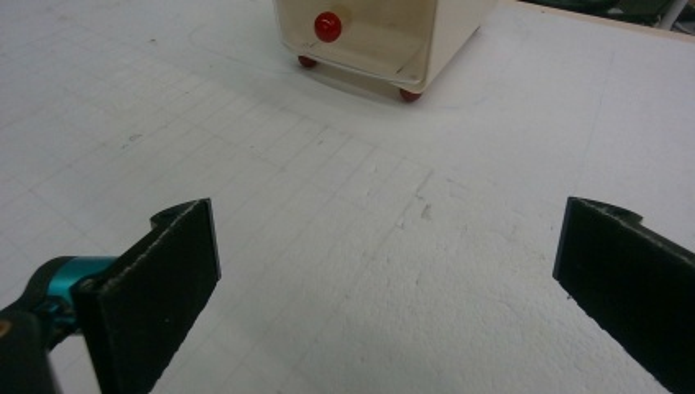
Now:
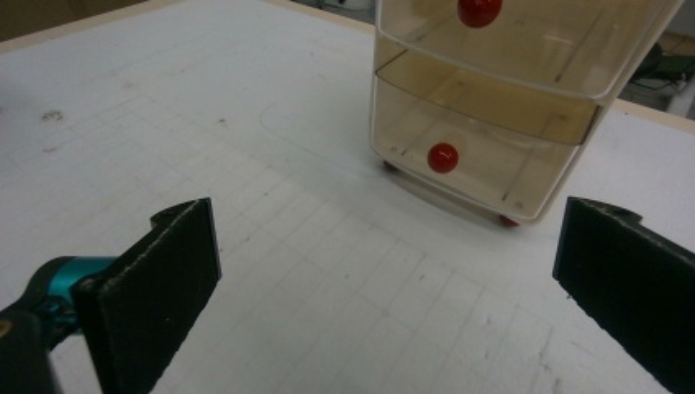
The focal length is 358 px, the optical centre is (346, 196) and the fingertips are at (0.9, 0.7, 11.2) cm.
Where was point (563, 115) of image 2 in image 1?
out of view
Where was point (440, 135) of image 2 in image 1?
[325, 7]
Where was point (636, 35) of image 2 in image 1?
out of view
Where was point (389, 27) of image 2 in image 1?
out of view
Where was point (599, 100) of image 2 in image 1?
out of view
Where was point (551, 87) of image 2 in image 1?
out of view
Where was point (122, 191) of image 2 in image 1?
[52, 99]
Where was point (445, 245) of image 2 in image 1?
[347, 119]
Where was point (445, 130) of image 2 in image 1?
[331, 4]
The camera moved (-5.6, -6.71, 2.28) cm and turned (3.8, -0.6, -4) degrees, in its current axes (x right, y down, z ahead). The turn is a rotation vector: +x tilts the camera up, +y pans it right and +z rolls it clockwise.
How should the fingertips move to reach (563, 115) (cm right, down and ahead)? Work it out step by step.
Match in image 1: out of view, so can't triangulate
Estimated depth ≈ 17.1 cm
Right of the camera = (x − centre x) × depth ÷ focal length = (563 − 346) × 17.1 ÷ 358 = 10.4 cm
Down from the camera = (y − centre y) × depth ÷ focal length = (115 − 196) × 17.1 ÷ 358 = -3.9 cm
From the fingertips = (right, down, depth) − fingertips = (10.4, -3.9, 17.1) − (0.9, 0.7, 11.2) = (9.5, -4.6, 5.9) cm
Between the fingers? no
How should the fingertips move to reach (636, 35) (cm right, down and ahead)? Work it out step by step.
Match in image 1: out of view, so can't triangulate
Estimated depth ≈ 14.6 cm
Right of the camera ≈ 12.0 cm
Down from the camera ≈ -6.6 cm
From the fingertips = (right, down, depth) − fingertips = (12.0, -6.6, 14.6) − (0.9, 0.7, 11.2) = (11.1, -7.3, 3.4) cm
Between the fingers? no
